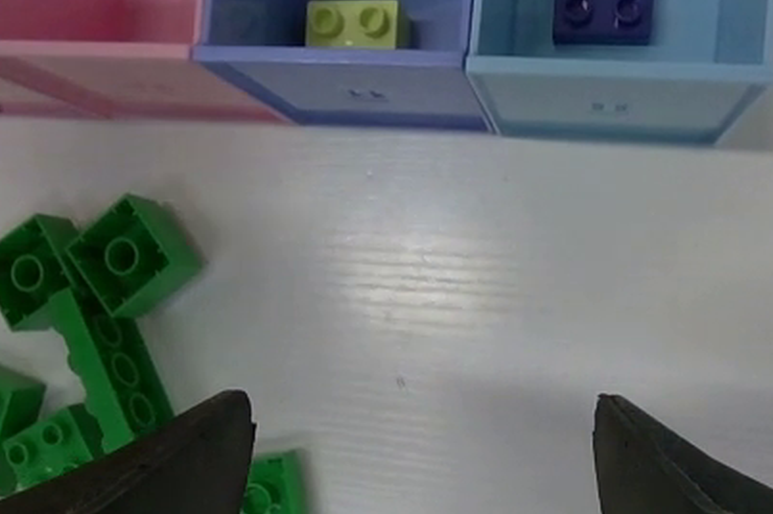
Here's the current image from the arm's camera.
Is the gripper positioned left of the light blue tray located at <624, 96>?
Yes
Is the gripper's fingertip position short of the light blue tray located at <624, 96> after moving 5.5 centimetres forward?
Yes
